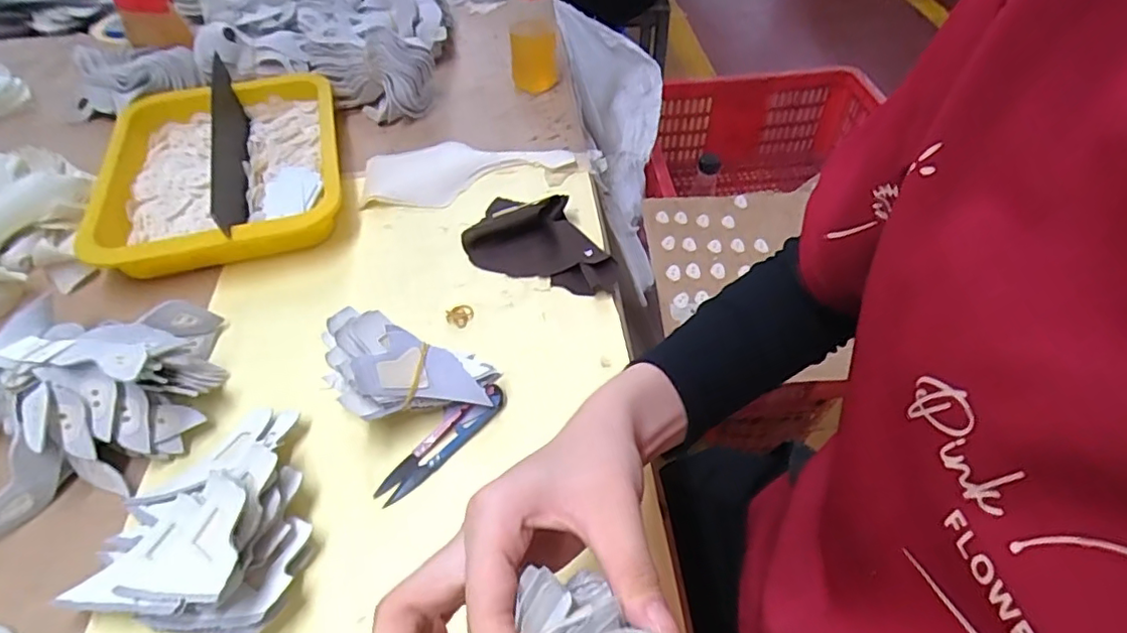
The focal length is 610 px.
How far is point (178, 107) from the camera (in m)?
0.532
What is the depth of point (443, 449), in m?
0.382
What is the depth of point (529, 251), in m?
0.486
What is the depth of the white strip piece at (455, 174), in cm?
58.5
